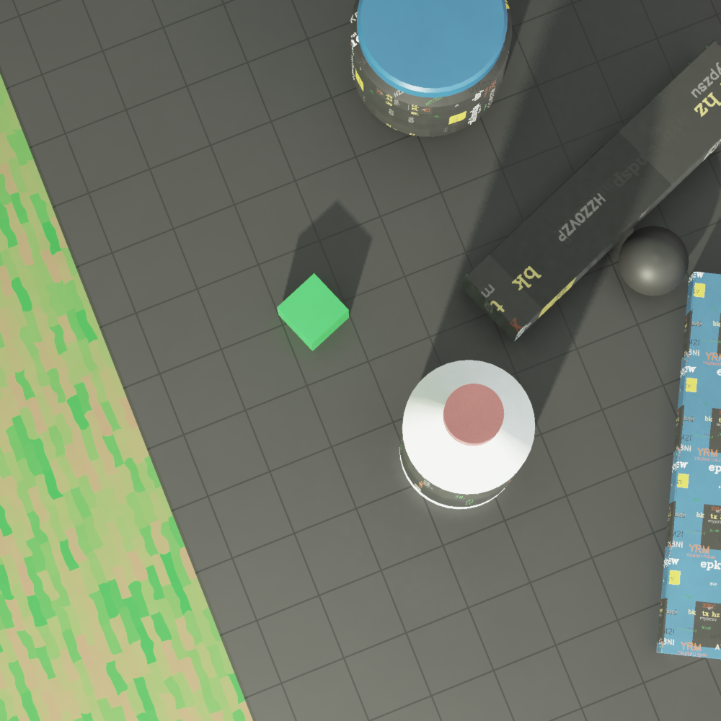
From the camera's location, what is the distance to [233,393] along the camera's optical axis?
4.515 feet

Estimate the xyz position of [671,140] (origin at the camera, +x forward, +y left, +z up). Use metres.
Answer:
(1.356, -0.176, 0.125)

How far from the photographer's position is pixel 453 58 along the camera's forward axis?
130.0cm

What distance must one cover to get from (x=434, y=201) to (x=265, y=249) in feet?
0.33

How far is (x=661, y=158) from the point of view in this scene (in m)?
1.35

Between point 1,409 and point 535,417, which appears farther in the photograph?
point 1,409

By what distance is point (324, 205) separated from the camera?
1390 mm

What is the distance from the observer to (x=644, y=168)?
1354mm

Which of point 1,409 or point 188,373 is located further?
point 1,409

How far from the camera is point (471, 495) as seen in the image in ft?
4.16

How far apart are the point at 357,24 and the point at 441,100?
6.2cm

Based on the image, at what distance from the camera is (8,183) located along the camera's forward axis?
2.29 metres

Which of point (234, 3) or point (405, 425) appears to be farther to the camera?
point (234, 3)

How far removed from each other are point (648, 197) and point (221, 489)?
0.964ft

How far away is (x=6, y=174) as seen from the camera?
7.513 feet

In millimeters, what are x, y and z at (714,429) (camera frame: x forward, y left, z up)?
(1350, -199, -39)

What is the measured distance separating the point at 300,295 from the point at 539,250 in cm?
13.7
